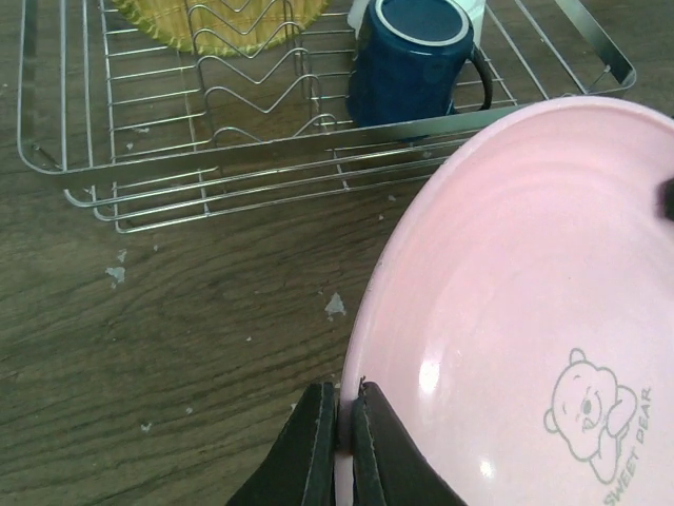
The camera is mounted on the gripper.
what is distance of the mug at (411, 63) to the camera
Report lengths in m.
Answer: 0.288
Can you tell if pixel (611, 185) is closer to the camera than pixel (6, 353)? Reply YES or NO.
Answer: YES.
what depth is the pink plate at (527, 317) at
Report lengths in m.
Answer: 0.139
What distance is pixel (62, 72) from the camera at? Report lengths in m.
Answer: 0.372
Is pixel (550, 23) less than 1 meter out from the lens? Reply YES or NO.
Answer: YES.
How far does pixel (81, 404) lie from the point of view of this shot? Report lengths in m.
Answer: 0.263
